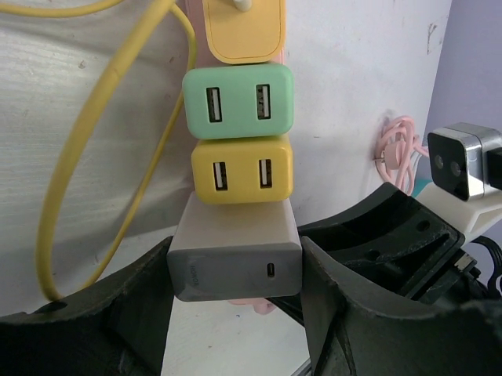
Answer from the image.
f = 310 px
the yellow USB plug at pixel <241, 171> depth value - 12 centimeters
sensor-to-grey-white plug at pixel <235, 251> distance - 12 centimeters
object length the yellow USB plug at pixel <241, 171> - 4 centimeters
